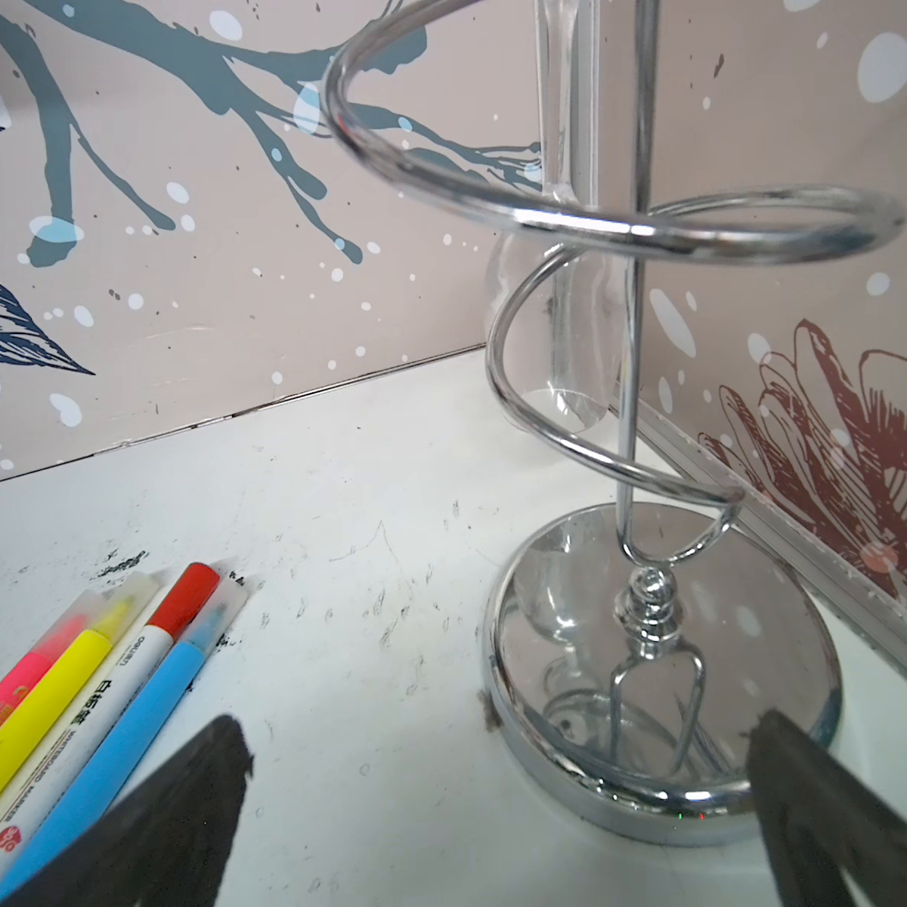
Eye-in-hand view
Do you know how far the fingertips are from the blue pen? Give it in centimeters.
20.2
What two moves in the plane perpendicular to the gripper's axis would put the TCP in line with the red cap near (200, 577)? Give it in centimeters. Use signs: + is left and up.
(+16.1, -9.3)
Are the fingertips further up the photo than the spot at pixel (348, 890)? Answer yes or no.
Yes
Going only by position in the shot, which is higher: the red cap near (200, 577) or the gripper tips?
The red cap near (200, 577)
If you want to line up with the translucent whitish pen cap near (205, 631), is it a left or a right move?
left
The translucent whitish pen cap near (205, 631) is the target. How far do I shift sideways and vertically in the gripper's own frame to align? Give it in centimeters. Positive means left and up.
(+14.4, -9.9)
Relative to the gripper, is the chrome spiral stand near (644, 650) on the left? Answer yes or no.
No
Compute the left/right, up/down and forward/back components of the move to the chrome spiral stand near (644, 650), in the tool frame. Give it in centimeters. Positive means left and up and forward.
(-6.1, -7.8, +9.4)
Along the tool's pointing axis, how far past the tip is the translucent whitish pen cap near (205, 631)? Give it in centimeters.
12.3
